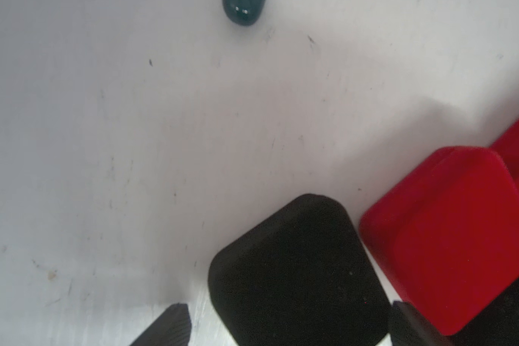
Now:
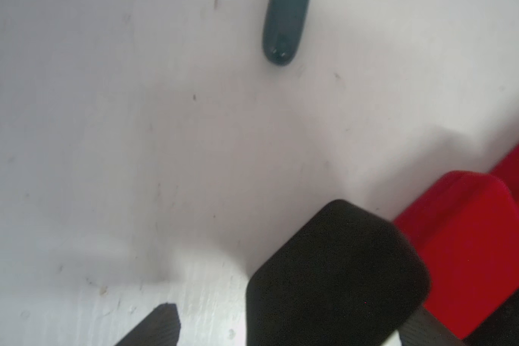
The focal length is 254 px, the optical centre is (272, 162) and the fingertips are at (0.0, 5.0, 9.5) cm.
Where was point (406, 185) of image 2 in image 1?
[392, 163]
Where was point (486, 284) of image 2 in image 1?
[480, 273]
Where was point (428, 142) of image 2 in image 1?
[415, 115]
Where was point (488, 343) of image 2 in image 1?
[483, 340]
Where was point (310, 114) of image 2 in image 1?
[280, 82]
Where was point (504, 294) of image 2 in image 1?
[501, 284]
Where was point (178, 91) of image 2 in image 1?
[132, 56]
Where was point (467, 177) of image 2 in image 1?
[458, 152]
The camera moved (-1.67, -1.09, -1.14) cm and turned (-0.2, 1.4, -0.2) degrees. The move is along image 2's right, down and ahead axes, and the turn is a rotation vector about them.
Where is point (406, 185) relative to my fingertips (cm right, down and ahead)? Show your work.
Match in image 1: (392, 163)
Lens distortion: small
With the camera's turn undone = (392, 163) rotated by (0.2, -1.4, 0.2) degrees = (384, 163)
Parallax in x = 384 - 406 = -22 px
Pixels from centre = 384 - 272 = 112 px
Depth = (focal length * move right - pixels from centre * move ahead) / parallax = (254 * (-1.67) - 112 * (-1.14)) / (-22) = (-424.18 - (-127.68)) / (-22) = -296.5 / (-22) = 13.5 cm
Right of the camera = (x - centre x) * depth / focal length = (406 - 272) * 13.5 / 254 = 7.1 cm
Down from the camera = (y - centre y) * depth / focal length = (185 - 162) * 13.5 / 254 = 1.2 cm
Offset = (right, down, depth) - fingertips = (7.1, 1.2, 13.5) - (0.0, 5.0, 9.5) = (7.1, -3.8, 4.0) cm
Between the fingers? no
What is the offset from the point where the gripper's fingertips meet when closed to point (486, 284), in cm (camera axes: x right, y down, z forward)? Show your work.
Match in image 1: (480, 273)
Lens distortion: small
With the camera's turn undone = (480, 273) rotated by (0.2, -1.4, 0.2) degrees = (469, 271)
Parallax in x = 469 - 486 = -17 px
Pixels from centre = 469 - 272 = 197 px
Depth = (focal length * move right - pixels from centre * move ahead) / parallax = (254 * (-1.67) - 197 * (-1.14)) / (-17) = (-424.18 - (-224.58)) / (-17) = -199.6 / (-17) = 11.7 cm
Right of the camera ~ 9.8 cm
Down from the camera ~ 5.2 cm
Offset = (right, down, depth) - fingertips = (9.8, 5.2, 11.7) - (0.0, 5.0, 9.5) = (9.8, 0.2, 2.2) cm
Between the fingers? no
